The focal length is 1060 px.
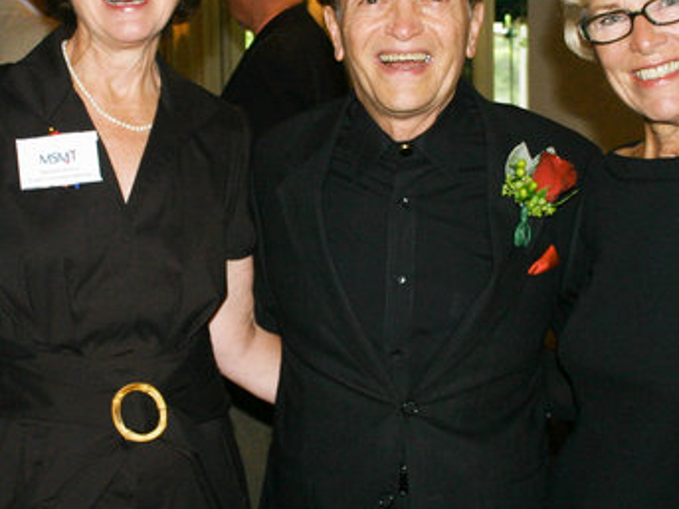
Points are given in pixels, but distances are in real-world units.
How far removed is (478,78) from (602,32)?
6.36 meters

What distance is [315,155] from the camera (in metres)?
1.93

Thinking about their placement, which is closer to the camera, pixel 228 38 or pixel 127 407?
pixel 127 407

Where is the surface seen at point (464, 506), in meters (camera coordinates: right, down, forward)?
(0.21, 0.42, 1.79)

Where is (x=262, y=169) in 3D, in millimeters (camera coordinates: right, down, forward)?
(-148, -163, 2011)

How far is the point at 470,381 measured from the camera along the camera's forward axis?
1.80 meters

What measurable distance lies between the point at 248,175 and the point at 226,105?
0.15m

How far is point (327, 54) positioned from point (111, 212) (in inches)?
112

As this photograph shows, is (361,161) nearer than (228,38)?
Yes

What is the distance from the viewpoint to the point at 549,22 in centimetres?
650

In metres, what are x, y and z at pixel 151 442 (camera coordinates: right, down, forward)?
(-0.32, 0.32, 1.81)

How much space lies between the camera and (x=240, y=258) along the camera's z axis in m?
2.00

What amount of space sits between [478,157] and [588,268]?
28 centimetres

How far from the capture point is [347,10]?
1920 mm

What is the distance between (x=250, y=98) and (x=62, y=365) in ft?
8.79

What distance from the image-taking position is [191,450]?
184 cm

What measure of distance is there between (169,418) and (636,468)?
783mm

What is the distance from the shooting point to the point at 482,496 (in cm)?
180

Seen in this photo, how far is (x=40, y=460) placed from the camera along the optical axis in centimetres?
177

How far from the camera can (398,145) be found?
1925 mm
